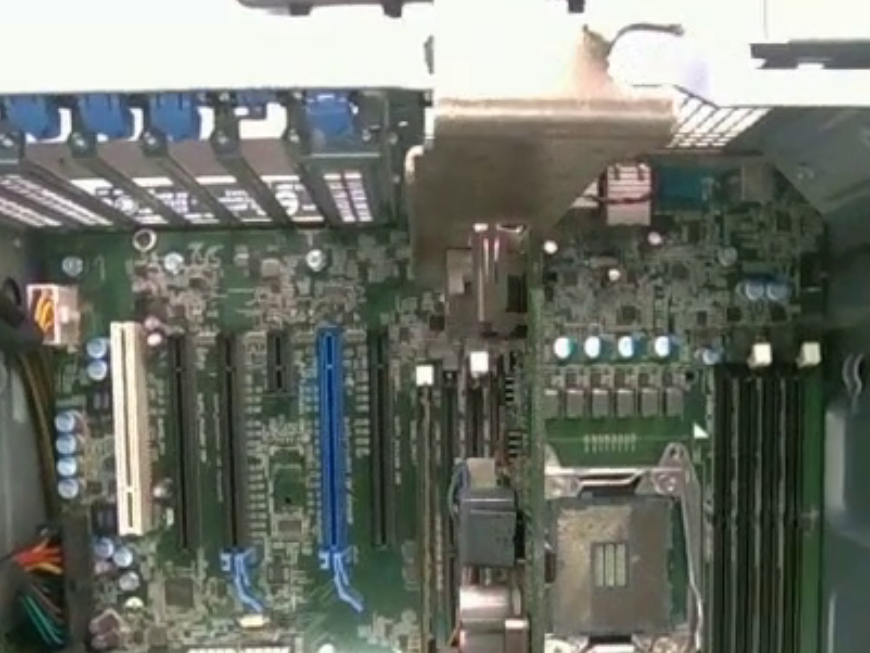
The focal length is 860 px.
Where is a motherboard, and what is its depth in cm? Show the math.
Position in the image: (278, 424)
Opposite edges: (66, 503), (819, 475)
Size in the image = √((819 - 66)² + (503 - 475)²) = 754 px
Physical size ≈ 31.6 cm
Depth = focal length × physical size / size in the image = 860 × 31.6 / 754 = 36.0 cm
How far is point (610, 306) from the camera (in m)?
0.355
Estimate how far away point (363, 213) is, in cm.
32.4
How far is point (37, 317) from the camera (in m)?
0.320
